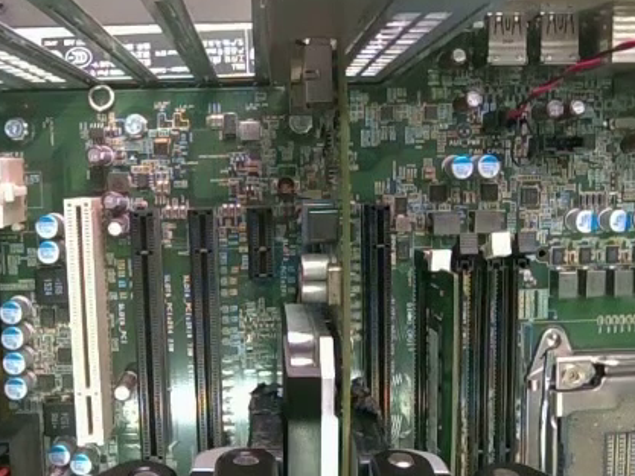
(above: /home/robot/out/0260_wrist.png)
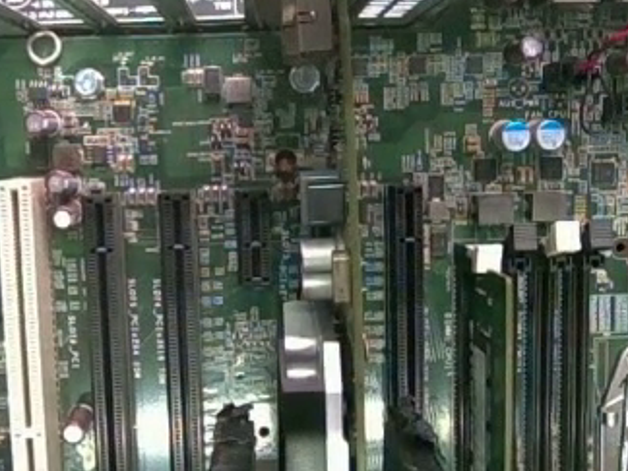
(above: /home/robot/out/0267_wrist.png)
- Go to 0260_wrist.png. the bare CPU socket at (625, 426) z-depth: 23.3 cm.
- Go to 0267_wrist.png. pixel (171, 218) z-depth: 20.7 cm.
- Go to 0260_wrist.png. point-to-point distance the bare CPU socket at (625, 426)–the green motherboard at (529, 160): 10.8 cm.
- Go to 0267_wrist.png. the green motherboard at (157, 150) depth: 20.6 cm.
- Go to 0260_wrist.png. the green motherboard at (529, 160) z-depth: 22.1 cm.
